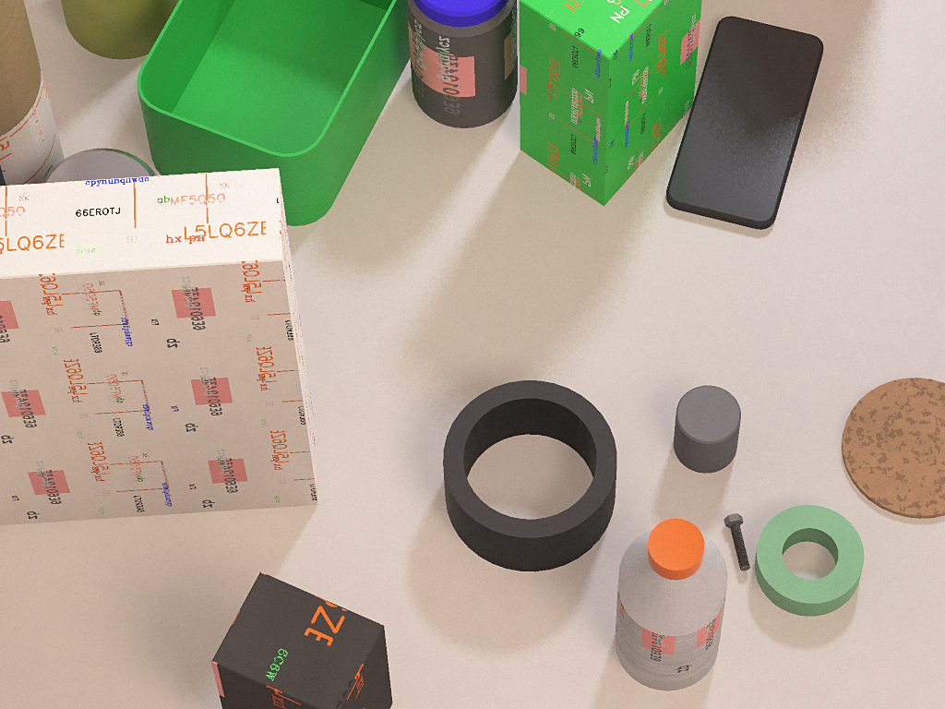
(1) The bolt at x=737, y=539 is how far from the camera? Answer in a sentence.
Solution: That's 1.84 metres.
(2) The cylinder at x=707, y=428 — depth? Tell me briefly.
Solution: Close to 1.84 metres.
(3) please estimate depth for the surface at x=92, y=409
Answer in a sentence.
Solution: It's 1.74 metres away.
(4) the surface at x=656, y=177 vs the surface at x=250, y=642, which is further away
Answer in a sentence.
Solution: The surface at x=656, y=177 lies farther out.
(5) need distance the bolt at x=737, y=539 to the cylinder at x=707, y=428
Tell me briefly.
Solution: roughly 0.07 metres
(6) what depth is the surface at x=594, y=135 at
Tell me briefly.
Solution: Estimated at 1.89 metres.
(7) Distance of the surface at x=913, y=453 from the lens? Answer in a sentence.
Solution: It's roughly 1.87 metres from the lens.
(8) Give an estimate of the distance between the surface at x=594, y=135 and the surface at x=656, y=177. Tell me briefly.
Solution: Looks like 0.09 metres.
